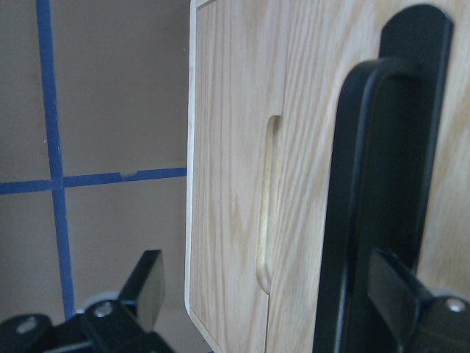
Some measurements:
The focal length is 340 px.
- For alignment with the elongated notch at 267,206, what lateral step should the arm take?
- Right 0.005 m
- What's the remaining forward stroke to the elongated notch at 267,206?
- 0.080 m
- up or down, end-effector frame, gripper line to the elongated notch at 267,206, how far
- Up 0.001 m
